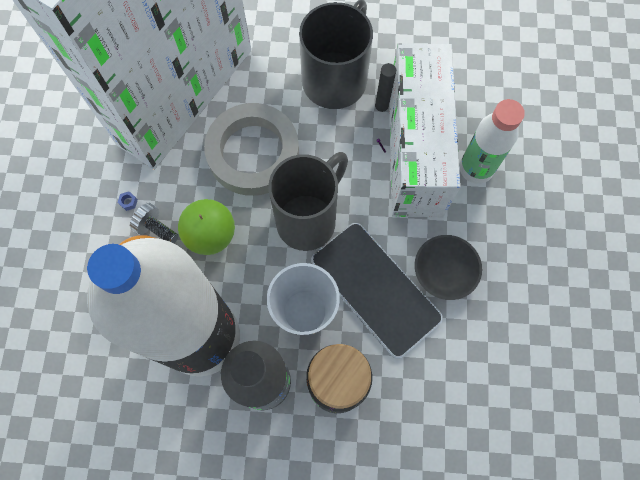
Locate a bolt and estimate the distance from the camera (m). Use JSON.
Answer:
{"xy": [151, 223], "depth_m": 0.697}

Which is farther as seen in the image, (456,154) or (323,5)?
(323,5)

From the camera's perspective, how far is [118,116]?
62.3cm

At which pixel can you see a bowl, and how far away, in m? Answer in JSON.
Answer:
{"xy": [448, 267], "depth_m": 0.704}

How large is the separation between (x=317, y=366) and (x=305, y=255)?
169 mm

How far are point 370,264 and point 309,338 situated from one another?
0.363ft

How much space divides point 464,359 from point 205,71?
452mm

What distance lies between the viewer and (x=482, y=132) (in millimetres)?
650

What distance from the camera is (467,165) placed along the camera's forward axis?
2.350 ft

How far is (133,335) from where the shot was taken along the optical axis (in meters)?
0.44

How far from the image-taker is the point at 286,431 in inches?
25.72

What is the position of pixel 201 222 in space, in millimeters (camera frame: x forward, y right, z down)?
(663, -130, -19)

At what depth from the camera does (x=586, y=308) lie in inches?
27.31

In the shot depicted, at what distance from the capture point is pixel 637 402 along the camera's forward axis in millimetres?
662

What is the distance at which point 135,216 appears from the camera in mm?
689

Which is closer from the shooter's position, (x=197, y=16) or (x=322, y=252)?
(x=197, y=16)

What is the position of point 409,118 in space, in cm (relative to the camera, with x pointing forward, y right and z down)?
(66.1, 9.8, -13.3)

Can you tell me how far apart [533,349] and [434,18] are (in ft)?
1.48

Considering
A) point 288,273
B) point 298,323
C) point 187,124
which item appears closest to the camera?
point 288,273
